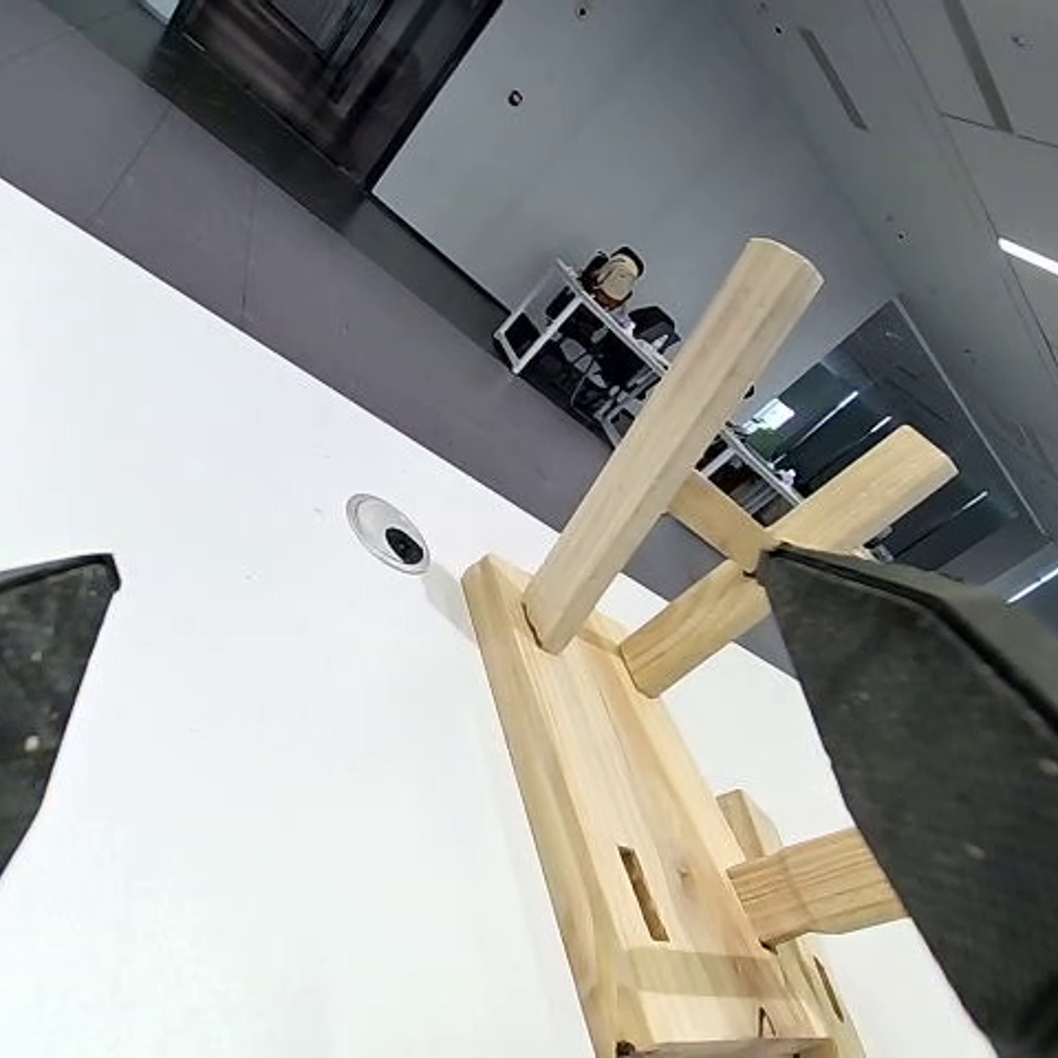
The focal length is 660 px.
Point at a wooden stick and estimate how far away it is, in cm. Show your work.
Pixel: (770, 285)
Edge pixels: (538, 633), (792, 252)
Size in pixels = sqrt((792 - 538)^2 + (633 - 252)^2) = 458 px
True size ≈ 20.5 cm
Distance from the camera = focal length * true size / size in pixels = 660 * 20.5 / 458 = 29.5 cm
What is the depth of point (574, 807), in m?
0.264
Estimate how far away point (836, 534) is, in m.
0.331
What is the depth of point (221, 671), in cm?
22.5
